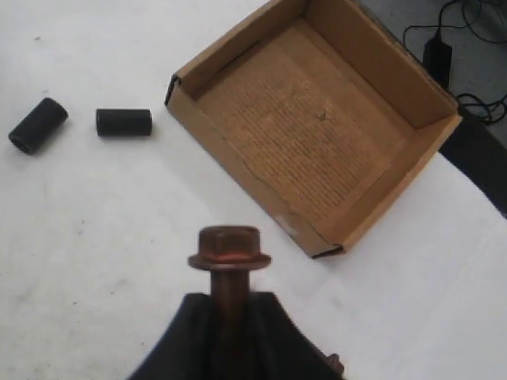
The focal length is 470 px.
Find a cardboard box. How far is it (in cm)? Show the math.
Location: (236, 170)
Edges: (232, 28), (399, 195)
Apparent span = sqrt((399 - 232)**2 + (195 - 28)**2) = 236 px
True span ~ 15.5 cm
Depth = focal length * true span / apparent span = 470 * 15.5 / 236 = 30.9 cm
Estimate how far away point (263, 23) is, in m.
0.34
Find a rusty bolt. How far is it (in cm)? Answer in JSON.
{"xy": [228, 259], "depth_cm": 10.7}
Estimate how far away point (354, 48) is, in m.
0.37
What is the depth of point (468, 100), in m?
1.43
